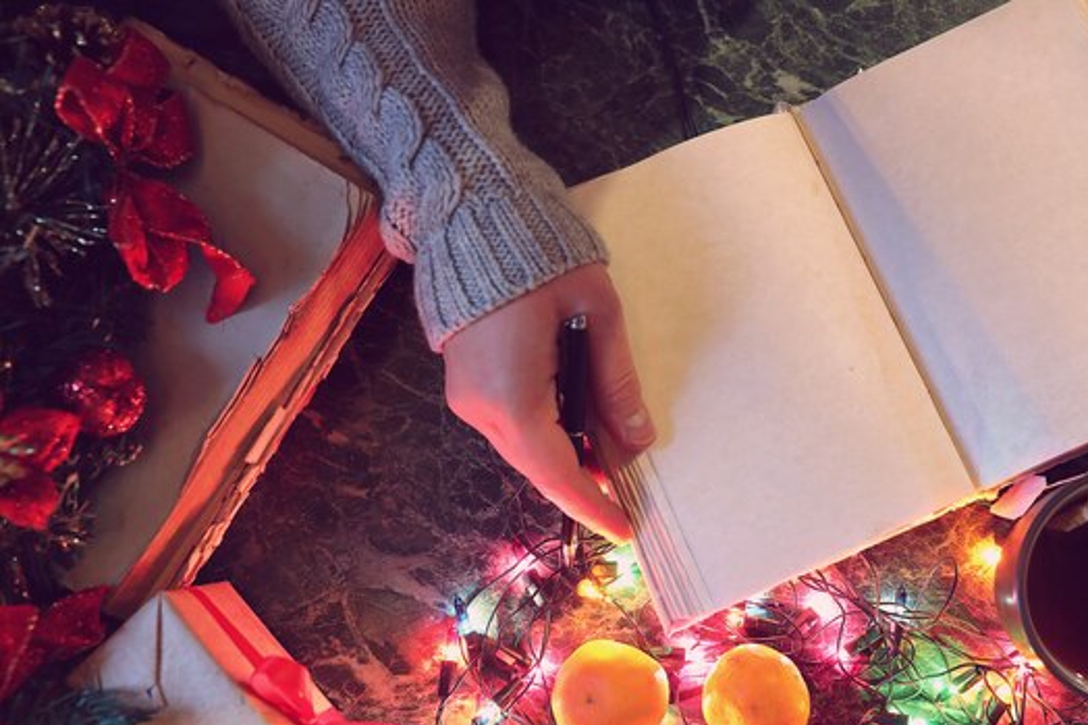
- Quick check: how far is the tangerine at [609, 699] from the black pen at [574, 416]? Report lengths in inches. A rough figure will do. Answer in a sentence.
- Between the tangerine at [609, 699] and the black pen at [574, 416], the distance is 5 in.
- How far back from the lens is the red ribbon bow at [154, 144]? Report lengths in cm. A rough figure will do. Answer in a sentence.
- From the viewpoint of this photo, the red ribbon bow at [154, 144] is 52 cm away.
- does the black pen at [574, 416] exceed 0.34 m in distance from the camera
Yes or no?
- yes
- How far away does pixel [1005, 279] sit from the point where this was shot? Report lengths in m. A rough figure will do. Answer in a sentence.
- Pixel [1005, 279] has a depth from the camera of 0.52 m.
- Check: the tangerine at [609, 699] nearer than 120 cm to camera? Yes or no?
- yes
